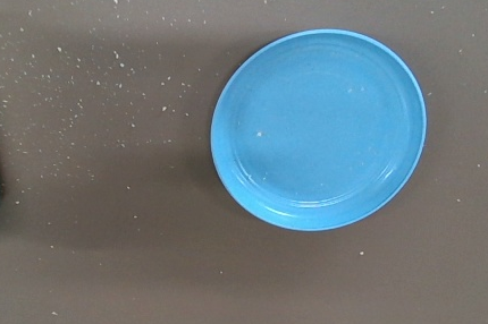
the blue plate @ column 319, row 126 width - 19.5 cm
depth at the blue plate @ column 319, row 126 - 42.3 cm
